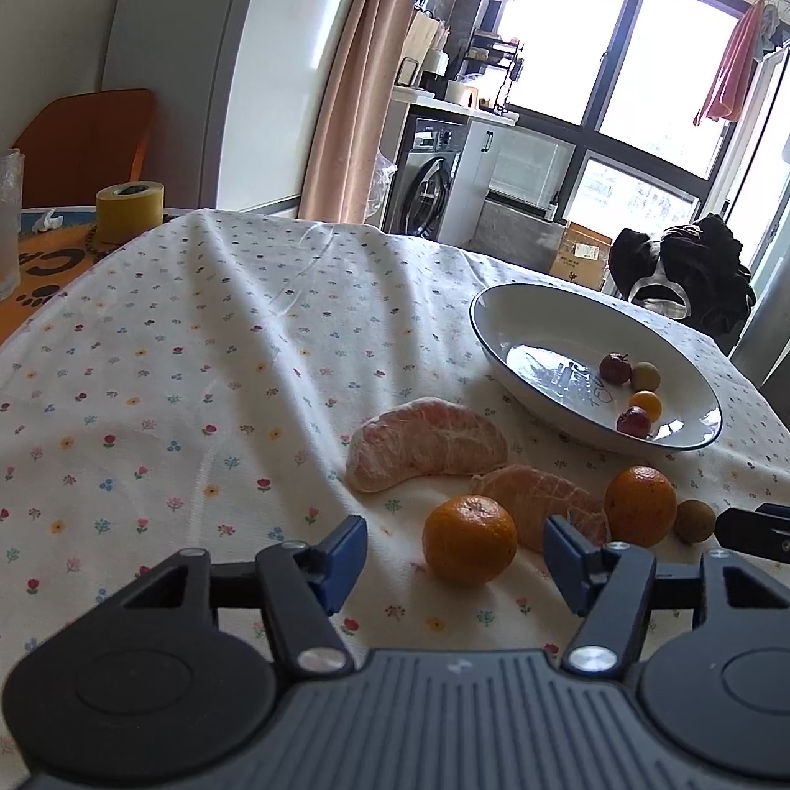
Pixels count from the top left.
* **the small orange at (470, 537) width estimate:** 39 mm.
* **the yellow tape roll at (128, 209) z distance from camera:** 348 mm.
